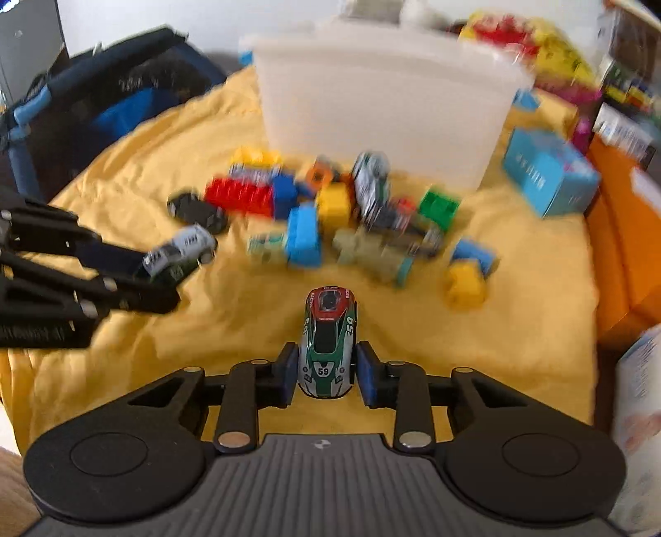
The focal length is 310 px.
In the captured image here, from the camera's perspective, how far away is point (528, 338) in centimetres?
18.6

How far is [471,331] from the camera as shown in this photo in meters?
0.19

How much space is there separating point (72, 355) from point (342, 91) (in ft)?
1.06

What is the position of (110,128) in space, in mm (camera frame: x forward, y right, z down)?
(533, -515, -354)

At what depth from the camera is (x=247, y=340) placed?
0.19 m

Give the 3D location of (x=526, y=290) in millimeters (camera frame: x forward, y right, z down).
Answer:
(212, 161, 10)

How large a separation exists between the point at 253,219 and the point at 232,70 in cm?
98.9

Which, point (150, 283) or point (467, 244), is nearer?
point (150, 283)

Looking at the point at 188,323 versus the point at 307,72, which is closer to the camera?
the point at 188,323

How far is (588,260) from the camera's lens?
224mm

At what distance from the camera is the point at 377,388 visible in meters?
0.09

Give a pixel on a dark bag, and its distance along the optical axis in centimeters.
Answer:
(103, 95), 54.4 centimeters

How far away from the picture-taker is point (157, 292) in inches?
5.62

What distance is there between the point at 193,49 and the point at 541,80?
819 millimetres

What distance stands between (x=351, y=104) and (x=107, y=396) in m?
0.31

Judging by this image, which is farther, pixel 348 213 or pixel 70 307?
pixel 348 213

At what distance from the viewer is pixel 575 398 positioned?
151mm

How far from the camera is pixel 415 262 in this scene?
0.769 feet
